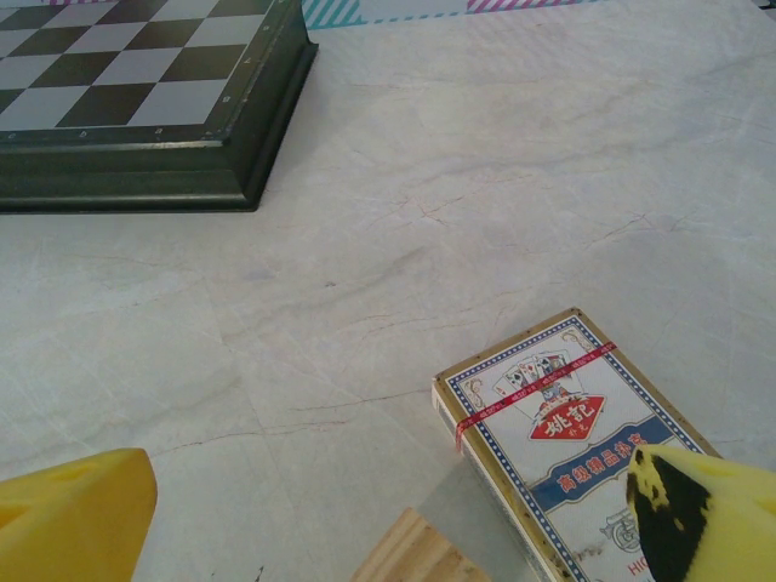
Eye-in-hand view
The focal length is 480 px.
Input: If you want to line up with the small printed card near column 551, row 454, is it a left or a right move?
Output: right
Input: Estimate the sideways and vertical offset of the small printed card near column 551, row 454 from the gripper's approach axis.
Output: right 0.047m, then down 0.030m
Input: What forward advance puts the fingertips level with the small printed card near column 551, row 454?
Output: ~0.035m
